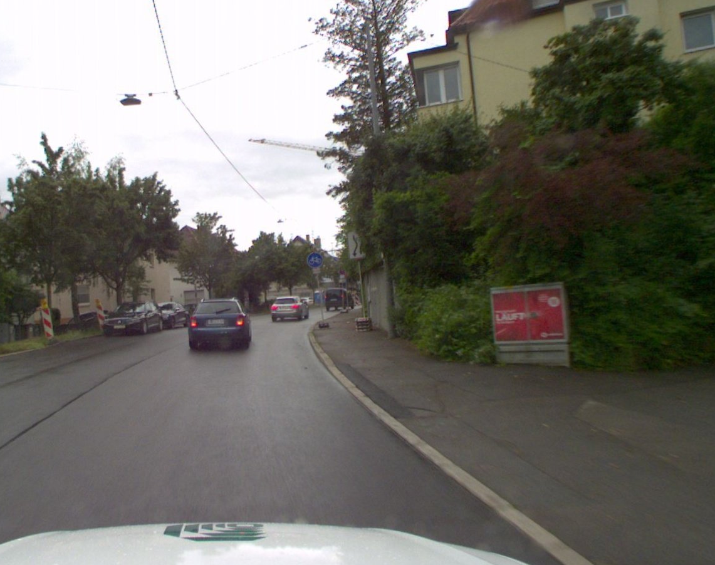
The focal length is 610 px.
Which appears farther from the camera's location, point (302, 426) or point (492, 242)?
point (492, 242)

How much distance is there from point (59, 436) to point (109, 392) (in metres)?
2.82

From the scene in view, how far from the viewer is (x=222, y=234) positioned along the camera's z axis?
4851cm

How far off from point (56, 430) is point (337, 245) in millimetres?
18800

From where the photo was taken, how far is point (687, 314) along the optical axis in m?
11.8

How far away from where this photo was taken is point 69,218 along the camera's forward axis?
22.7 m

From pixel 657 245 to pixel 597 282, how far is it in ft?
7.55

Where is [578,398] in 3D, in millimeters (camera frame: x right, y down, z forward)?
(2538, 1414, 8330)

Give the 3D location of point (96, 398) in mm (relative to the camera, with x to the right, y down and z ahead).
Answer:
(-3914, 1723, 8441)

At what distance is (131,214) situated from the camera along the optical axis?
28.6 meters

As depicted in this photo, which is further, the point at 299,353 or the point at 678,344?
the point at 299,353

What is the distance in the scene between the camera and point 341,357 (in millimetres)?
13012

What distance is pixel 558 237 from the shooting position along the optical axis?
36.3 feet

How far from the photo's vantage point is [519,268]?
38.6ft

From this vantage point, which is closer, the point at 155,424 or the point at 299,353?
the point at 155,424

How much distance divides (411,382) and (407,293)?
5.06 m

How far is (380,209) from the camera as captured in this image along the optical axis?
1513cm

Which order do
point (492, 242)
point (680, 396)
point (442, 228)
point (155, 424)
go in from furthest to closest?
point (442, 228), point (492, 242), point (680, 396), point (155, 424)

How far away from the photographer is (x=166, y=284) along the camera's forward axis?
5009 cm

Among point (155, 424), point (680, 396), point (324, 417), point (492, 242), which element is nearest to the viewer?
point (155, 424)

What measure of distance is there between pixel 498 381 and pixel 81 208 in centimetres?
1910

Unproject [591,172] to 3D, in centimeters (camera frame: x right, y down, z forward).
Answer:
(340, -166, 1062)

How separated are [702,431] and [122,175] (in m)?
29.5
